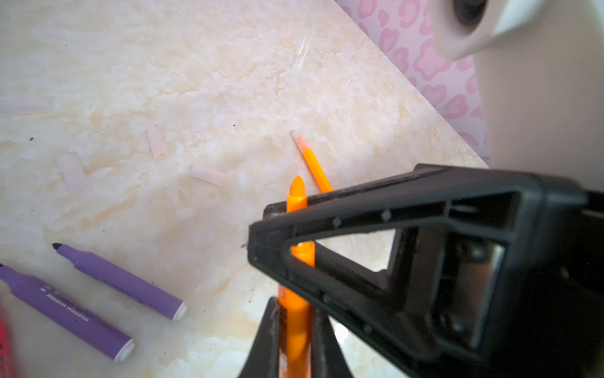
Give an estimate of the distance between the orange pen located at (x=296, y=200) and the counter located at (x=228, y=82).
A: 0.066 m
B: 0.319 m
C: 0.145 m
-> B
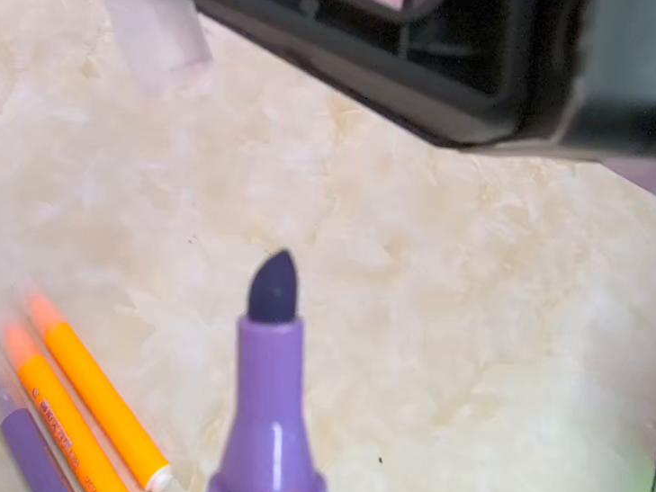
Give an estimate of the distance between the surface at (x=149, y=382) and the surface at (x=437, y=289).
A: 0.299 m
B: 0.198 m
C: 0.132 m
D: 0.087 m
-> B
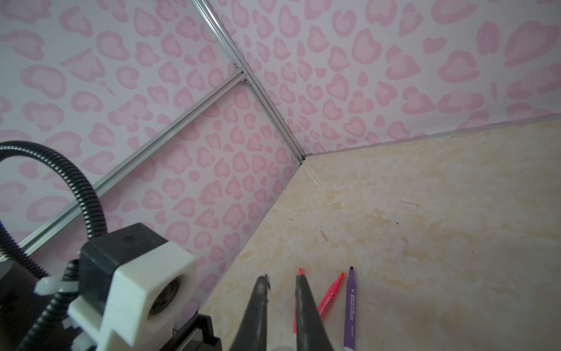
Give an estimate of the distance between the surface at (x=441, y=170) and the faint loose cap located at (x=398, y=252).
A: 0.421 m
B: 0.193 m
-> B
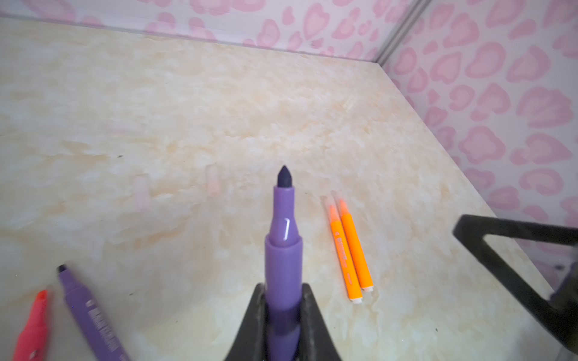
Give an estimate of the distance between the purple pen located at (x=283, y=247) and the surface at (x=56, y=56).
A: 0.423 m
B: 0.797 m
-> A
